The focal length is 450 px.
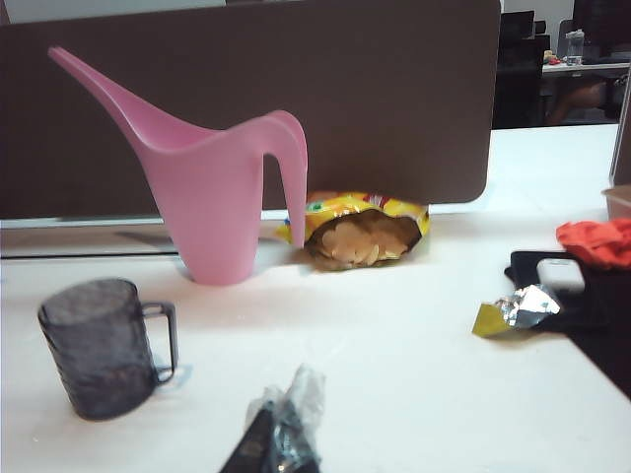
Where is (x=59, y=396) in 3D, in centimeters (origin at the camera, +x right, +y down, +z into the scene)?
(-24.1, 14.9, 41.5)

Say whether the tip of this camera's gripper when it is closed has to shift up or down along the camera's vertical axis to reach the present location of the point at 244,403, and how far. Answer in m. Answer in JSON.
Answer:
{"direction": "down", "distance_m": 0.109}

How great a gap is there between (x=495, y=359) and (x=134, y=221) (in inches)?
26.58

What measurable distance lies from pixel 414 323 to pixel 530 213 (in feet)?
1.269

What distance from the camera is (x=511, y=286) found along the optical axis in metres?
0.539

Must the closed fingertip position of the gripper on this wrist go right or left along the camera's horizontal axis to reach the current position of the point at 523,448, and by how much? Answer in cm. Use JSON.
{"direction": "right", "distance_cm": 15.6}

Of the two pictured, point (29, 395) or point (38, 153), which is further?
point (38, 153)

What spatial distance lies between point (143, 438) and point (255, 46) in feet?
1.746

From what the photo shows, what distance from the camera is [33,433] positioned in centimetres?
37.7

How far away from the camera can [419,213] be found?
623mm

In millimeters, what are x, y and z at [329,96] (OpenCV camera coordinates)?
(13, -210, 679)

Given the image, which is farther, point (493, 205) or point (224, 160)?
point (493, 205)

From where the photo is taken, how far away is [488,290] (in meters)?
0.533

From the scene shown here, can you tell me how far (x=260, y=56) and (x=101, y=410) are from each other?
0.510 m

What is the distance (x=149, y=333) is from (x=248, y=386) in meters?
0.158

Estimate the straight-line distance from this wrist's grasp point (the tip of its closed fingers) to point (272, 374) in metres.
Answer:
0.342

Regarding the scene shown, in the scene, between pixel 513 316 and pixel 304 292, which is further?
pixel 304 292

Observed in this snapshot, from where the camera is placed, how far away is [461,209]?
0.790 m

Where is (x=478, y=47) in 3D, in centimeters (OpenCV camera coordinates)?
(22.1, -26.3, 63.3)

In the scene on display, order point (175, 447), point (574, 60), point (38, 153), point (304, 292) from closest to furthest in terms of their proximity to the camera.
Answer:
1. point (175, 447)
2. point (304, 292)
3. point (38, 153)
4. point (574, 60)

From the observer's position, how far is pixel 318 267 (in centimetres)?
61.9

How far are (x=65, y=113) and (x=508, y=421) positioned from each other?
30.12 inches

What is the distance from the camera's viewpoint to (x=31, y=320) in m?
0.543

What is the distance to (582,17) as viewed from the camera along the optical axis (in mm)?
3508

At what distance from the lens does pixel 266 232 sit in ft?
2.465

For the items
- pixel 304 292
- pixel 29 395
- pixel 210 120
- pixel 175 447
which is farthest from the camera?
pixel 210 120

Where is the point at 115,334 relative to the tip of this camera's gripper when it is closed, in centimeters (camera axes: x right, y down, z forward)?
(-15.7, 4.3, 26.9)
